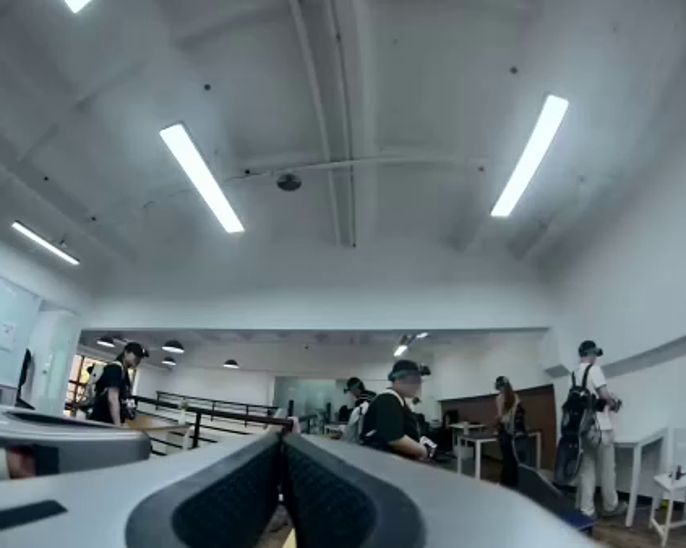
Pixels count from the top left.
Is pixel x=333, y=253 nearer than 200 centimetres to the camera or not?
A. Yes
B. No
B
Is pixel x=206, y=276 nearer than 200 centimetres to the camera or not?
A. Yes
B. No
B
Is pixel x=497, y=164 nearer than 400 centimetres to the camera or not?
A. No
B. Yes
B
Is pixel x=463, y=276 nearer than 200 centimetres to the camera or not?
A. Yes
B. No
B
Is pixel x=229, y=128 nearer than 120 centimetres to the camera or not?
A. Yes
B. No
B
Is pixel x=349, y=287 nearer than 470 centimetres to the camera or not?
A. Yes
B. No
A
